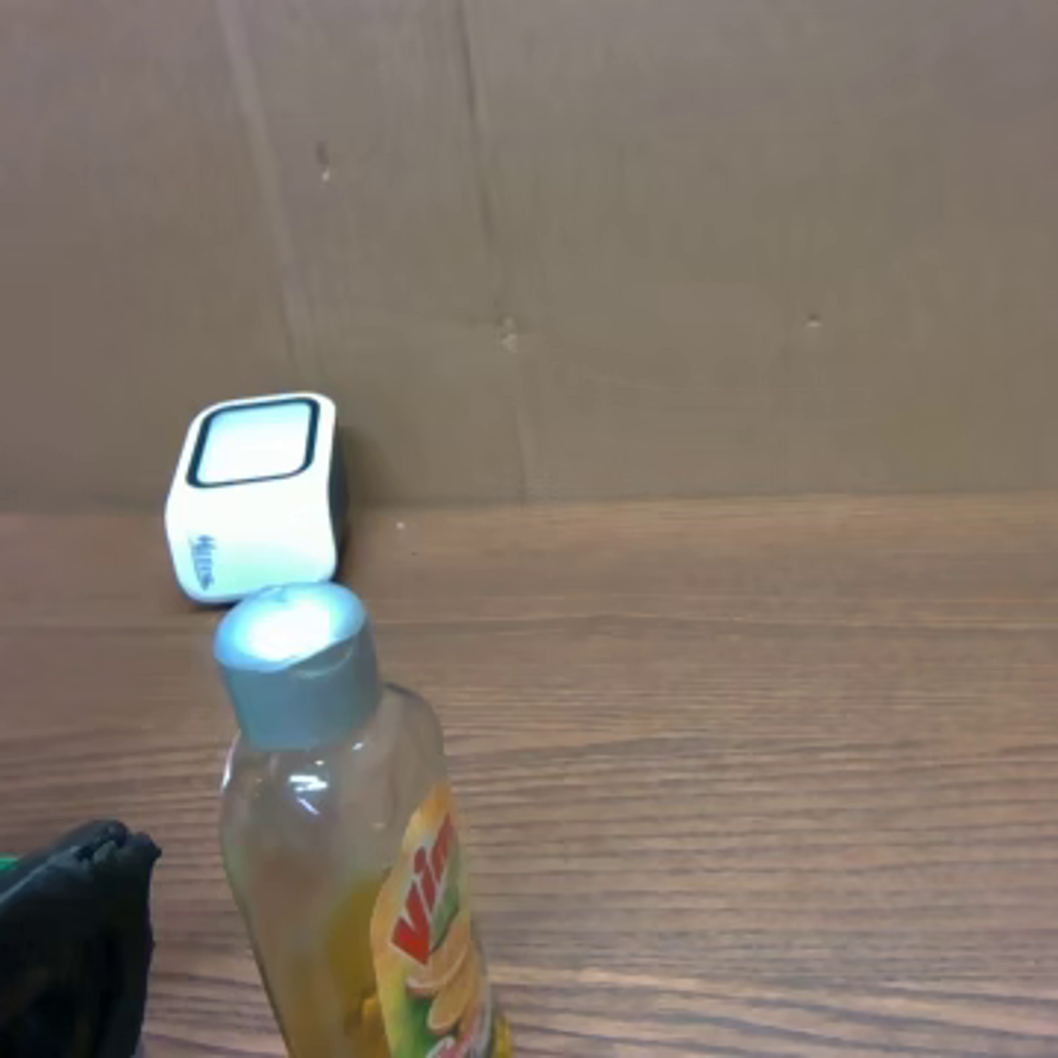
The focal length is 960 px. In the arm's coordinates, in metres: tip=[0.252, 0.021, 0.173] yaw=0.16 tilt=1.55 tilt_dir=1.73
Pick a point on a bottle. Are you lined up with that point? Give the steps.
Bottle: pixel (342, 847)
Spot straight below the gripper: below the picture
Error right in the picture ≈ -0.071 m
Error up in the picture ≈ 0.081 m
Picture right, in the arm's axes = (cos(yaw), sin(yaw)) = (cos(0.16), sin(0.16)) = (0.987, 0.159)
Picture up, in the arm's axes = (-sin(yaw), cos(yaw)) = (-0.159, 0.987)
Move = error right × picture right + error up × picture up = -0.071 × (0.987, 0.159) + 0.081 × (-0.159, 0.987) = (-0.083, 0.069) m
Goal = tip + move = (0.252, 0.021) + (-0.083, 0.069) = (0.169, 0.090) m
Length of the move = √((-0.083)² + 0.069²) = 0.108 m
Lined up (within 0.02 m)? 0.108 ≥ 0.02, so no
